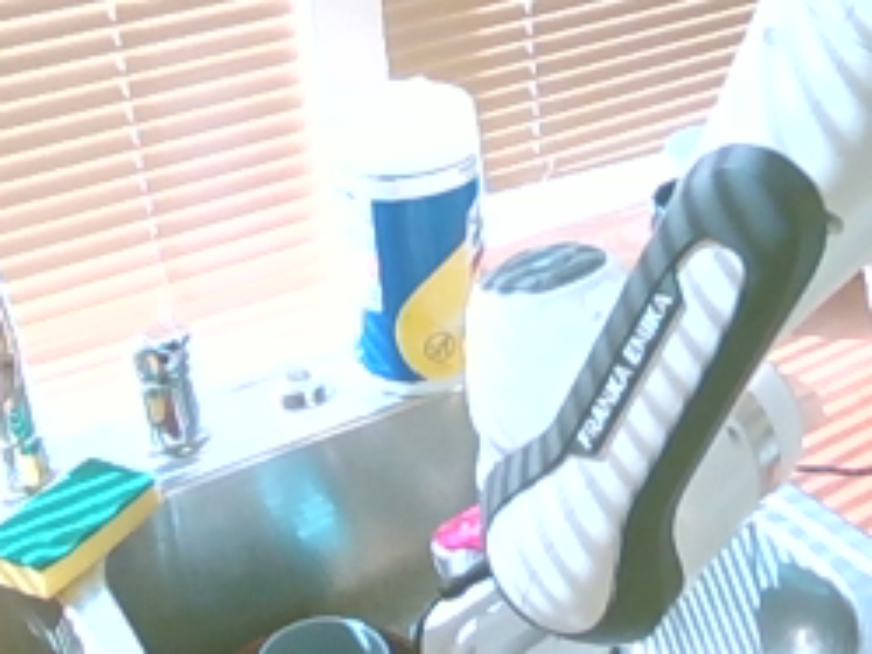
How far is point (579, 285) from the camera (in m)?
0.686
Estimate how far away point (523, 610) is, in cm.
61.2
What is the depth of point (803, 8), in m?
0.512
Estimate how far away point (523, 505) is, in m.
0.598
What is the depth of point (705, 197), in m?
0.521
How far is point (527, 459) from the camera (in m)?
0.600
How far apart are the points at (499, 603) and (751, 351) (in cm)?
28.1
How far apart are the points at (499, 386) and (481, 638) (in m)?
0.139
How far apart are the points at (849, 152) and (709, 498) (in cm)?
19.0
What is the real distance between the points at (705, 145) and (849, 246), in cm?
6.6
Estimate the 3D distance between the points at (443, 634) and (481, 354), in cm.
15.2
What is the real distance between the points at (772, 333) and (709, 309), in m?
0.026
